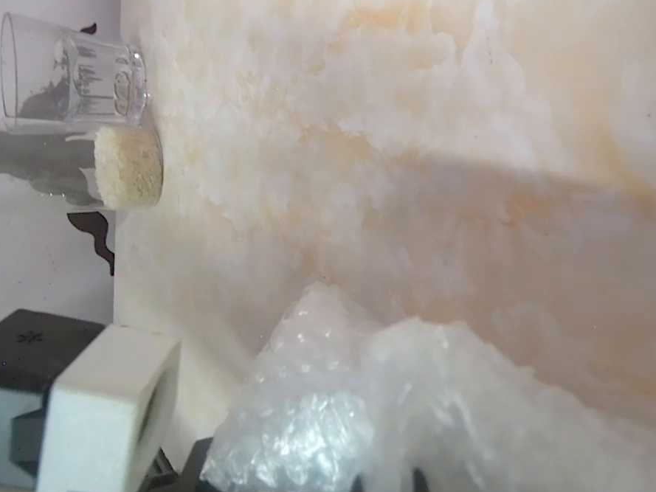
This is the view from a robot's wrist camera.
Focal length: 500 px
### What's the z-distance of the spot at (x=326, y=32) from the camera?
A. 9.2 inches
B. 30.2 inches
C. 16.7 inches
A

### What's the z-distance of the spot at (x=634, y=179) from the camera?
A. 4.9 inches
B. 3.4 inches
A

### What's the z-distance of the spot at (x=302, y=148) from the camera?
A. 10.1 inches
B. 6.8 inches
A

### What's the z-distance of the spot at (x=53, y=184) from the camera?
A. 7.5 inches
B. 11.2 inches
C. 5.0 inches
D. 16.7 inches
D

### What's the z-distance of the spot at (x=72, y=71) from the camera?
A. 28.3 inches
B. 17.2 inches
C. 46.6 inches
B

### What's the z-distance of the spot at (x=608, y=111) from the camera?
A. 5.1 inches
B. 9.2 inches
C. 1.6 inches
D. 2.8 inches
A

